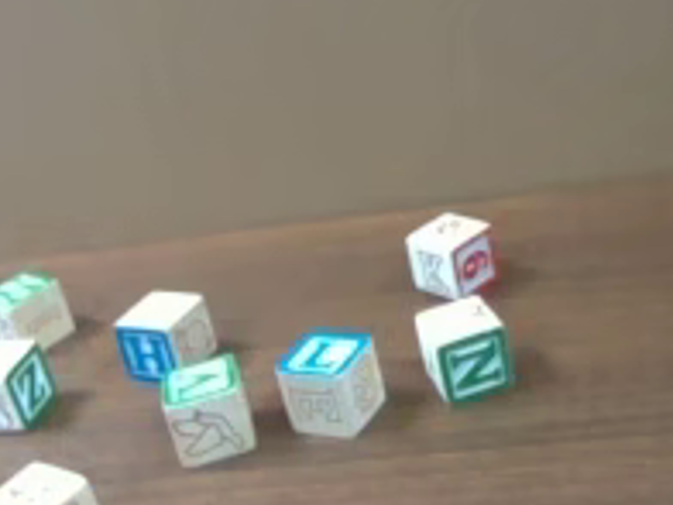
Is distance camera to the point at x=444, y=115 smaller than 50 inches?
yes
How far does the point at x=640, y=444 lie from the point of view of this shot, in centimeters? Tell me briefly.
The camera sees the point at x=640, y=444 at a depth of 40.2 centimeters.
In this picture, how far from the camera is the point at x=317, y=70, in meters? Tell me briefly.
In camera coordinates, the point at x=317, y=70 has a depth of 0.620 meters.
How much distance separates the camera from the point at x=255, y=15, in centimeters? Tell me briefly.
The depth of the point at x=255, y=15 is 61.1 centimeters.
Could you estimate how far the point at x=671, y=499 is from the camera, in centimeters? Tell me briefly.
Looking through the camera, the point at x=671, y=499 is about 37.1 centimeters away.
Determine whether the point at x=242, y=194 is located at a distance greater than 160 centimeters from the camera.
no
